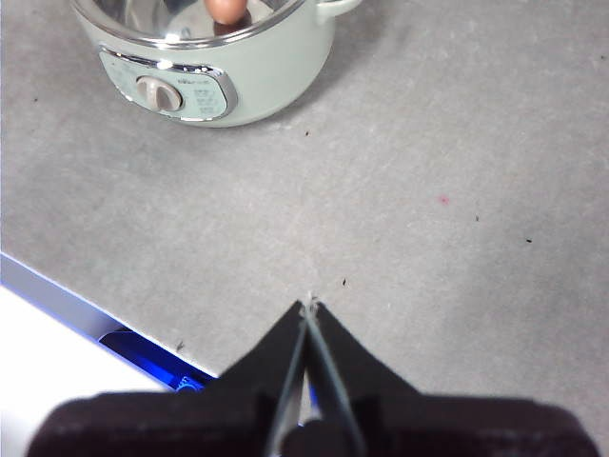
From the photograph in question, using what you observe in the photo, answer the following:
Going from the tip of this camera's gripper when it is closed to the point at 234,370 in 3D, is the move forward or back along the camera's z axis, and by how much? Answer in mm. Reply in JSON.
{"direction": "back", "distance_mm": 47}

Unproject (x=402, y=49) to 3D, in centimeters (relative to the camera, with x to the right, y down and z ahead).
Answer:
(10.1, -20.0, 48.4)

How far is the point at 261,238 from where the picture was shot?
0.42 meters

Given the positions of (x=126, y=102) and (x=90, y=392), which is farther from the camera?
(x=126, y=102)

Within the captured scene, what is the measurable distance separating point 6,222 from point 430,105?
44.9 cm

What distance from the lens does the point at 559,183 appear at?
43.5 centimetres

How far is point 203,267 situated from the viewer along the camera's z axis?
0.41 meters

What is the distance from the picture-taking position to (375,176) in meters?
0.44

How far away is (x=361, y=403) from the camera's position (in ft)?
0.23

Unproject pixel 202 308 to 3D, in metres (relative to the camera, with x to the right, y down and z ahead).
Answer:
(-0.103, 0.076, 0.401)

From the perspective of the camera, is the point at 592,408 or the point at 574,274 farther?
the point at 574,274

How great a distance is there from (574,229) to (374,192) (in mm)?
196

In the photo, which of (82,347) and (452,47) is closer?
(82,347)

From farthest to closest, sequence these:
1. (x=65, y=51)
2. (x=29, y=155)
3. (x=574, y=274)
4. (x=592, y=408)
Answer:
(x=65, y=51) → (x=29, y=155) → (x=574, y=274) → (x=592, y=408)

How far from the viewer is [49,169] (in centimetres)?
44.1

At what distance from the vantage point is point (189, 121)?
412mm

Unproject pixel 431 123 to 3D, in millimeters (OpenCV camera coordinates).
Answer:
(127, -110, 456)

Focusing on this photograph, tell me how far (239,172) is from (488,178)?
254 mm

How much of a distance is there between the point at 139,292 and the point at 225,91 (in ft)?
0.66

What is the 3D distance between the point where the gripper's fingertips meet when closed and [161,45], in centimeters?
28.5

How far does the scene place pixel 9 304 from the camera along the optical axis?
0.41 m

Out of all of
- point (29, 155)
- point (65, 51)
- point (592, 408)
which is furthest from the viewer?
point (65, 51)

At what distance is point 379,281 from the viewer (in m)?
0.41

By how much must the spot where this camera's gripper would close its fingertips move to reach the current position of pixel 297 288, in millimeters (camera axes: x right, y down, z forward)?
(-14, 32, 273)

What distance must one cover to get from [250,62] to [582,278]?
1.184ft

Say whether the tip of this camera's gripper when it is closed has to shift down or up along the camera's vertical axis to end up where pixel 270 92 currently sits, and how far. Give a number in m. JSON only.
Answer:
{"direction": "up", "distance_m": 0.151}

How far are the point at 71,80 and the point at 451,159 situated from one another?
16.45 inches
